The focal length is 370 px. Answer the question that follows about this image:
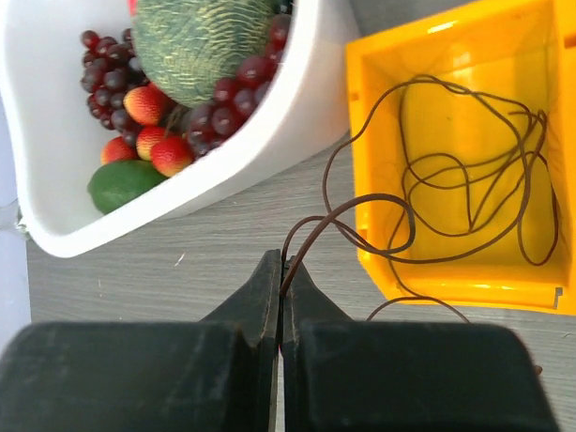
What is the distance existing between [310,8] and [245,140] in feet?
0.227

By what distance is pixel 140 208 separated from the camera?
24.3 cm

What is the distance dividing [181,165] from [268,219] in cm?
9.7

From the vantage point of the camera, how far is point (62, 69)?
400 millimetres

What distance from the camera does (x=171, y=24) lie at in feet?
0.845

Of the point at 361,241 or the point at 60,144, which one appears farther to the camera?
the point at 60,144

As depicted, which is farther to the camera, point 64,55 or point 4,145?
point 4,145

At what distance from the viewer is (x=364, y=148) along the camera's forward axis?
228mm

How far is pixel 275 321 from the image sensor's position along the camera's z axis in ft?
0.266

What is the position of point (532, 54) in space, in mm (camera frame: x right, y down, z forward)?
(159, -104, 235)

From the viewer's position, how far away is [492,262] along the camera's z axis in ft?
0.846

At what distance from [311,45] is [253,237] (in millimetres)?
234

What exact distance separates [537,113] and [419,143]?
7.7 cm

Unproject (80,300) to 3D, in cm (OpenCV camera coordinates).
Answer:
(-32.5, 13.3, 57.0)

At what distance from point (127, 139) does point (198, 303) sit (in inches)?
7.75

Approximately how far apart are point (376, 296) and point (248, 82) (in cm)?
19.7

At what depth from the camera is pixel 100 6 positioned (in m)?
0.382

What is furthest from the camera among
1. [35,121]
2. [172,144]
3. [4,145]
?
[4,145]

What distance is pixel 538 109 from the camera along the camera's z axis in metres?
0.238

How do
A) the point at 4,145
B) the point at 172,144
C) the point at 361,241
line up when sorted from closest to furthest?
the point at 361,241
the point at 172,144
the point at 4,145

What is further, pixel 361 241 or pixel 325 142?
pixel 325 142

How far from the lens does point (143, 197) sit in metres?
0.241

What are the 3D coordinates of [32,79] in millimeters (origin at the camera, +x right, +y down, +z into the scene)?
(-265, -142, 378)
